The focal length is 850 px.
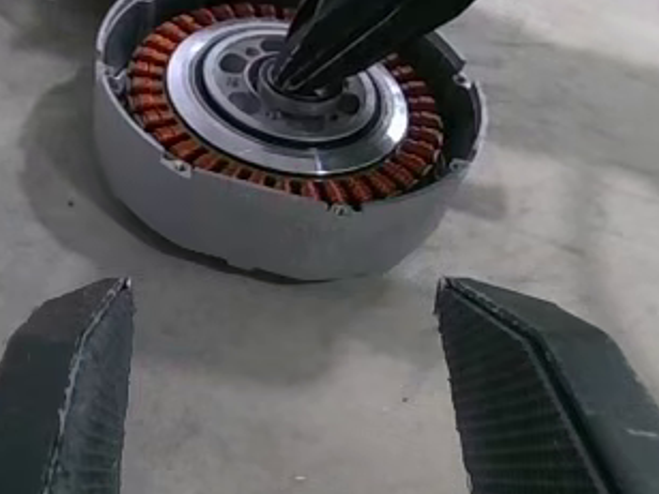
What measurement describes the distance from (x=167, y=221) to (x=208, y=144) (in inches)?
0.75

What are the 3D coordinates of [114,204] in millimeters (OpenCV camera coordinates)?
(-51, -10, 195)

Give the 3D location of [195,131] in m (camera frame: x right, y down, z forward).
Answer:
(-0.029, -0.026, 0.183)

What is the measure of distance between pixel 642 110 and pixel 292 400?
16.6 cm

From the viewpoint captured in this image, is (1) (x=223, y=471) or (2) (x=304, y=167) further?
(2) (x=304, y=167)

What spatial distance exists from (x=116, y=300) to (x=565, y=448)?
5.9cm

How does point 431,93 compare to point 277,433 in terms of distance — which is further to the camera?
point 431,93

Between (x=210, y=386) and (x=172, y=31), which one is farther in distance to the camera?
(x=172, y=31)

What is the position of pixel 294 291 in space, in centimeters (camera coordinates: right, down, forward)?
(-0.8, 1.0, 18.9)

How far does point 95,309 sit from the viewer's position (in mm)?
96

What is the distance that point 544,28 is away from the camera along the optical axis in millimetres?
296

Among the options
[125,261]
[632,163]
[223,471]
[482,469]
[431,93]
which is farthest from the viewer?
[632,163]

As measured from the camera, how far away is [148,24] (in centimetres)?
21.0

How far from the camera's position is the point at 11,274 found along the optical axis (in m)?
0.173

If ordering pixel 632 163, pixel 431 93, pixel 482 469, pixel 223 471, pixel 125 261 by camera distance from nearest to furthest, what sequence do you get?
pixel 482 469, pixel 223 471, pixel 125 261, pixel 431 93, pixel 632 163

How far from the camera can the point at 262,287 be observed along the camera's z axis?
0.188m

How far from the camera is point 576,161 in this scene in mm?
249

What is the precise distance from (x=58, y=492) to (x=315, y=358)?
4.47 inches

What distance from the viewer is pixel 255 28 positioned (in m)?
0.213

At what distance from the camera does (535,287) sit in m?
0.210

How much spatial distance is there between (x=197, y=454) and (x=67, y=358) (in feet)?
0.269

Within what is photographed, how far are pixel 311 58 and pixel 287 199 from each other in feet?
0.130

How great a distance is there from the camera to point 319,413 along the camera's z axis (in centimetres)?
16.9
